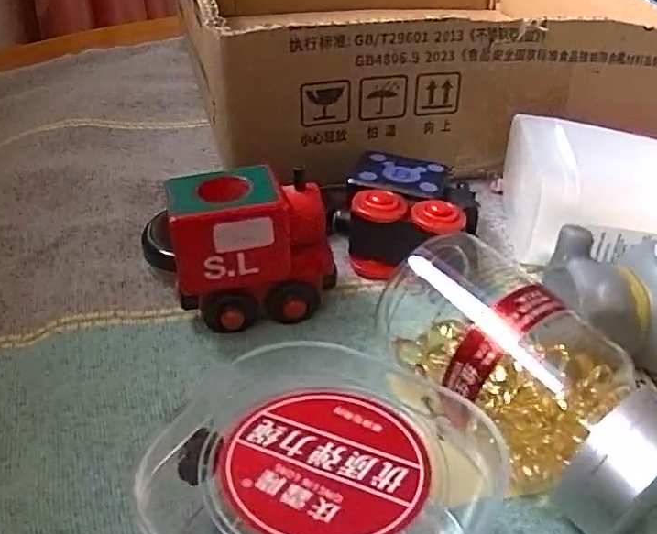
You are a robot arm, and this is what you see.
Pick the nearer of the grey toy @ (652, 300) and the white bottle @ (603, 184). grey toy
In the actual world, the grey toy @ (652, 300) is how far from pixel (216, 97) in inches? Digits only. 7.0
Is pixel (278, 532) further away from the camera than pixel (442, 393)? Nope
